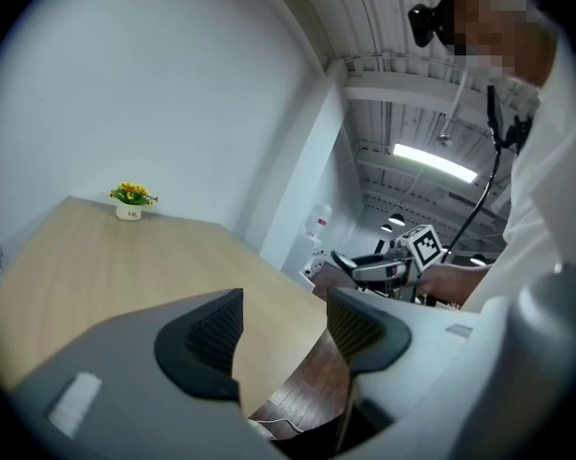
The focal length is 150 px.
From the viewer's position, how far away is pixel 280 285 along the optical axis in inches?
25.73

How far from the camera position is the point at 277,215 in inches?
52.39

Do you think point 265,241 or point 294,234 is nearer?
point 265,241

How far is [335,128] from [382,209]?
138.68 inches

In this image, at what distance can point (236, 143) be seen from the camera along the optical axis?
0.957 meters

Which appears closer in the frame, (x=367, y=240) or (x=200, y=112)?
(x=200, y=112)

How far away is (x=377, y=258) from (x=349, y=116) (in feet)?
8.724

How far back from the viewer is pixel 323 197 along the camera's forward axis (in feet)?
7.833

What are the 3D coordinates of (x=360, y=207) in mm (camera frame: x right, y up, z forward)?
(2301, 695, 4338)

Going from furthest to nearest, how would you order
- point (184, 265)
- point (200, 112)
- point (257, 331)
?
point (200, 112) → point (184, 265) → point (257, 331)

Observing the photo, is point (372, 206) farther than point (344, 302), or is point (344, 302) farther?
point (372, 206)

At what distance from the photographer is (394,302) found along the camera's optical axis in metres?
0.063

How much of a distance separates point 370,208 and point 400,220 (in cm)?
97.0

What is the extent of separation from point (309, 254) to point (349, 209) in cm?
232.1

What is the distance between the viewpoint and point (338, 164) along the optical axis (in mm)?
2367

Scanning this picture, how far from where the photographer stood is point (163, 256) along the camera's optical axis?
44.4cm

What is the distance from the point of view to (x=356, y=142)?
2544 mm

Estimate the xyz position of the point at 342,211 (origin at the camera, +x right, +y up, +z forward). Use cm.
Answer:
(132.6, 43.9, 339.0)

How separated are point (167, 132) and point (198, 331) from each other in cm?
99.1

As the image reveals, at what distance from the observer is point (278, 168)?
1.324 meters

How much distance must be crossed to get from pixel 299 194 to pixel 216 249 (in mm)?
995

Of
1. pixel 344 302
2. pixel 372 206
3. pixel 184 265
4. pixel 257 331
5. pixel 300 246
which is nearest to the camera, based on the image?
pixel 344 302

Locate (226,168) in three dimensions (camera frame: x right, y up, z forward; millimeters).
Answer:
(-460, 452, 987)
